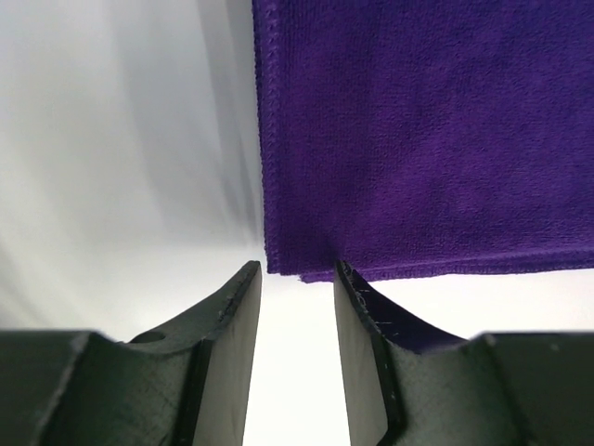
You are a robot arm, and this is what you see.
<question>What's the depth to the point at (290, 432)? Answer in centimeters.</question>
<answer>23.7 centimeters</answer>
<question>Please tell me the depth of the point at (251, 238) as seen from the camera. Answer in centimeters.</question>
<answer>15.9 centimeters</answer>
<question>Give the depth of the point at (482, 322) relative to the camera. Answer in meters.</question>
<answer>0.202 meters</answer>
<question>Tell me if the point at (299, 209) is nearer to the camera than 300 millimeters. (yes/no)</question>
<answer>Yes</answer>
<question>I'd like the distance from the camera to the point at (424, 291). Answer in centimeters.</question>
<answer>18.4 centimeters</answer>
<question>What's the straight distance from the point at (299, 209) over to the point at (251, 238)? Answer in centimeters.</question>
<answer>3.1 centimeters</answer>
